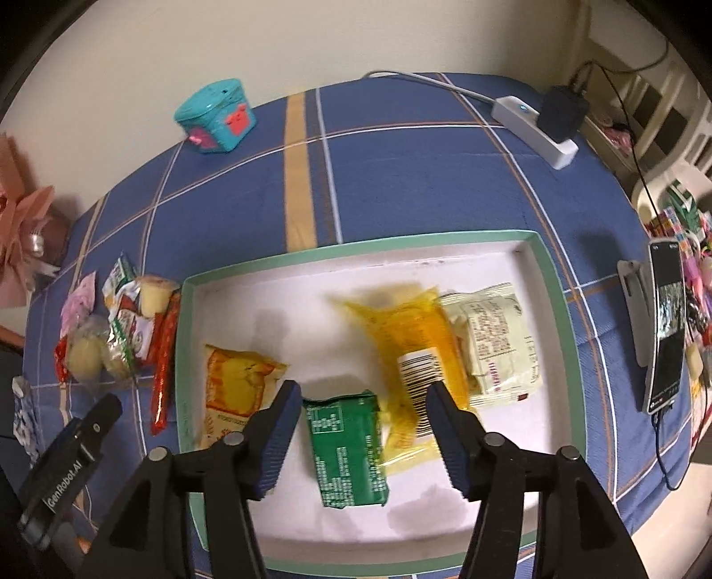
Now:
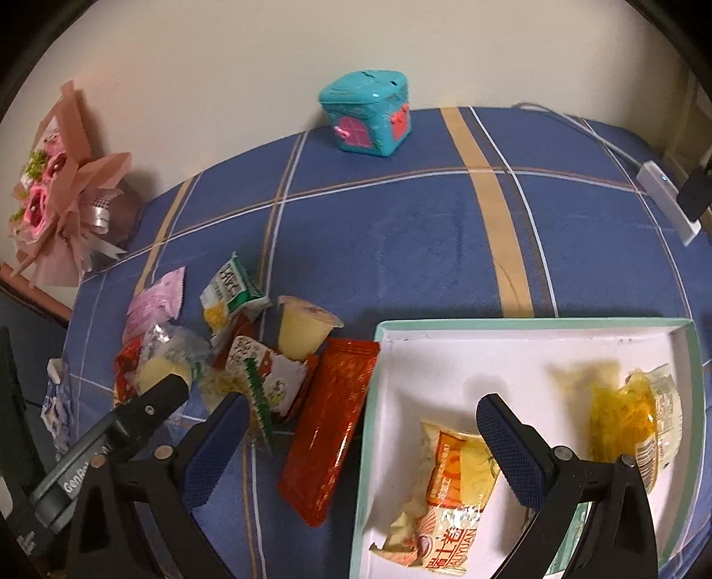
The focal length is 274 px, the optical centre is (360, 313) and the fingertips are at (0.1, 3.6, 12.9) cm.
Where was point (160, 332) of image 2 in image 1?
[81, 321]
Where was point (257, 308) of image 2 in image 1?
[134, 288]
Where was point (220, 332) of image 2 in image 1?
[112, 311]
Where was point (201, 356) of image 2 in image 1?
[104, 331]
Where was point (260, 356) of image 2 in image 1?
[131, 320]
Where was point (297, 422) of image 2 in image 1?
[156, 365]
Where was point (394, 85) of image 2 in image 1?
[225, 93]
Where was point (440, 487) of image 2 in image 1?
[209, 391]
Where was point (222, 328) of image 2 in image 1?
[113, 308]
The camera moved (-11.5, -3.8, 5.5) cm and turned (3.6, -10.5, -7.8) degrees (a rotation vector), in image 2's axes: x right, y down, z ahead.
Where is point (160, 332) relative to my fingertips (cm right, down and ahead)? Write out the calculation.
Match in image 1: (81, 321)
Lens distortion: too large to triangulate
Depth by eye ≈ 20.5 cm
Right of the camera ≈ -18.6 cm
Down from the camera ≈ 1.7 cm
From the fingertips = (right, down, depth) - fingertips = (-18.6, 1.7, 20.5) - (0.1, 3.6, 12.9) = (-18.7, -1.9, 7.6) cm
Would the fingertips close on that exact spot? no
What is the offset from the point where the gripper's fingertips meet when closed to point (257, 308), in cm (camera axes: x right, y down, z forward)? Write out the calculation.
Match in image 1: (134, 288)
Lens distortion: too large to triangulate
Depth by eye ≈ 21.0 cm
Right of the camera ≈ -8.3 cm
Down from the camera ≈ -0.4 cm
From the fingertips = (right, down, depth) - fingertips = (-8.3, -0.4, 21.0) - (0.1, 3.6, 12.9) = (-8.4, -4.0, 8.1) cm
Would the fingertips close on that exact spot? no
